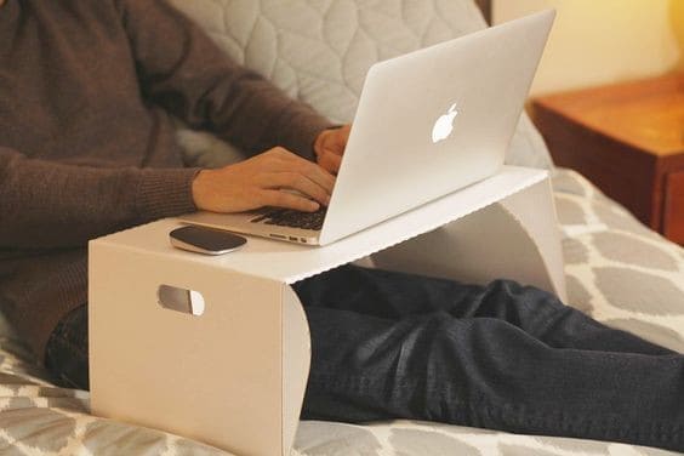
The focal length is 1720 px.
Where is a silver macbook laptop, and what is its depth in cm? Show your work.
Location: (416, 134)
Endpoints: (238, 232), (554, 13)
Apparent size = sqrt((554 - 238)^2 + (232 - 13)^2) = 384 px
Real size ≈ 39.0 cm
Depth = focal length * real size / apparent size = 1720 * 39.0 / 384 = 174.7 cm
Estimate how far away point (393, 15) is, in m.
2.372
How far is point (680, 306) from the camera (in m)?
1.989
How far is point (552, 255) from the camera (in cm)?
200.6
